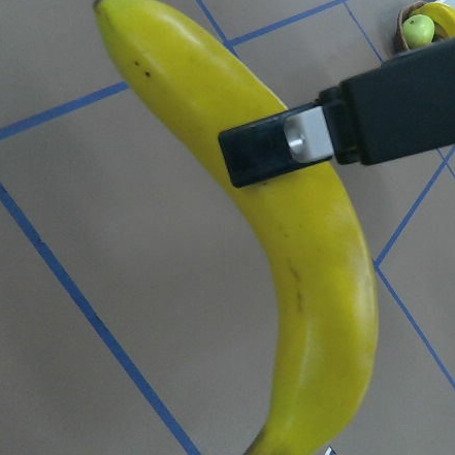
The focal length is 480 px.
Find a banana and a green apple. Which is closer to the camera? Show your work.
Banana: at (202, 93), depth ≈ 18.8 cm
Green apple: at (418, 27), depth ≈ 101.6 cm
Compare the depths: 18.8 < 101.6
Closer to the camera: banana
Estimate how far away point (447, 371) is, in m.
0.753
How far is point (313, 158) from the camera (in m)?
0.168
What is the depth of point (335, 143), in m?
0.164
